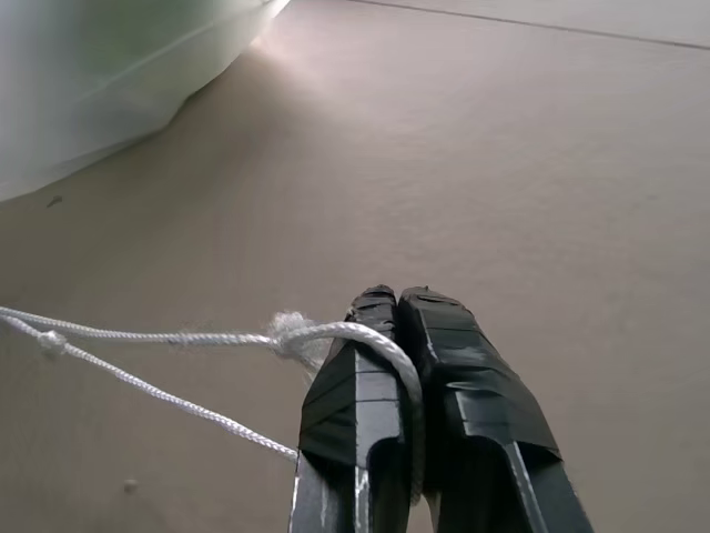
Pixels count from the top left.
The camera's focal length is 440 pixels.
Q: what is distance of the surface at [213, 245] to the camera
A: 7.7 in
Q: what is distance of the surface at [595, 375] to the camera
A: 5.3 in
Q: what is distance of the surface at [663, 229] to the camera
A: 6.5 in
Q: what is distance of the surface at [454, 383] to the camera
A: 2.4 in
Q: what is distance of the surface at [462, 84] to the camera
A: 9.1 in
Q: what is distance of the surface at [37, 271] to the camera
A: 8.2 in
Q: Please report the distance between the lens and the surface at [521, 188].
A: 7.3 in
